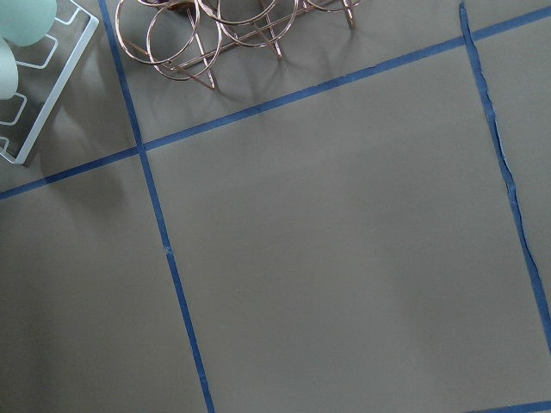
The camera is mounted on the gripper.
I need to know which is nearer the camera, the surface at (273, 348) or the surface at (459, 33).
the surface at (459, 33)
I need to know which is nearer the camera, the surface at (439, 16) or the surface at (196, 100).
the surface at (439, 16)
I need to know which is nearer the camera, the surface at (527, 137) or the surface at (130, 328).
the surface at (527, 137)
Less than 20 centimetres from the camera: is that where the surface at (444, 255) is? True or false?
false
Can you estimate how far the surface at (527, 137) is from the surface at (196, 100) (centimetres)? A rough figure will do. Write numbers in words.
thirty-seven centimetres
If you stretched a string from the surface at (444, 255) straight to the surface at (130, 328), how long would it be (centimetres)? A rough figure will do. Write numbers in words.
forty centimetres
